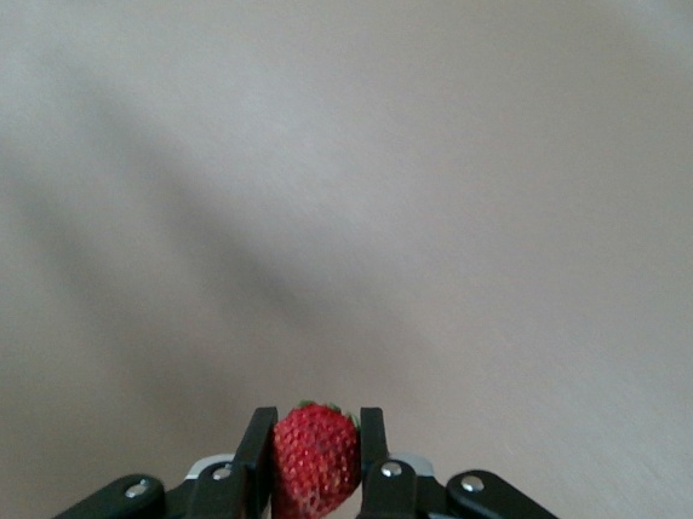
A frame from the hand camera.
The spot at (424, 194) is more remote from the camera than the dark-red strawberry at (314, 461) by 18.6 cm.
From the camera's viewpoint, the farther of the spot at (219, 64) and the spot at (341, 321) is the spot at (219, 64).
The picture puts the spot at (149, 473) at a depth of 32.3 cm.
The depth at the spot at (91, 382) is 35.0 cm.
